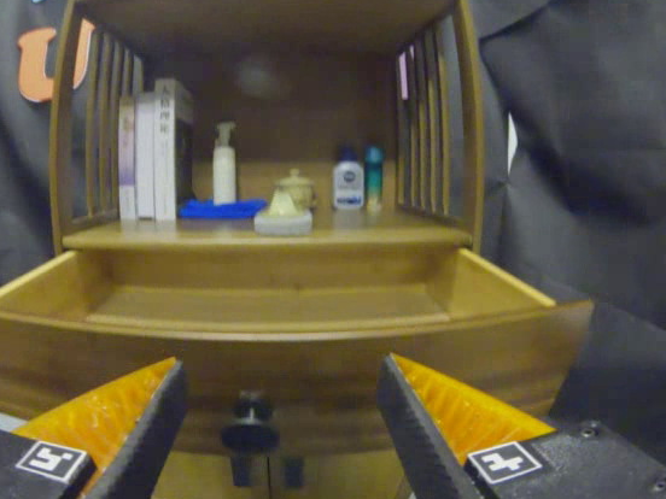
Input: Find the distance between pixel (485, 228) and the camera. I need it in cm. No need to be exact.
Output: 111cm
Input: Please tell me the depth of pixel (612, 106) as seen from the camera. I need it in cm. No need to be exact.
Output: 60cm
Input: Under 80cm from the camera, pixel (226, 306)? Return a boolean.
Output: True
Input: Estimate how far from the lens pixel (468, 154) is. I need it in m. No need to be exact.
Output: 0.48m
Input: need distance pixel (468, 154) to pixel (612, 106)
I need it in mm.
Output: 471mm
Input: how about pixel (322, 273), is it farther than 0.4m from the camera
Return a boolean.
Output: True
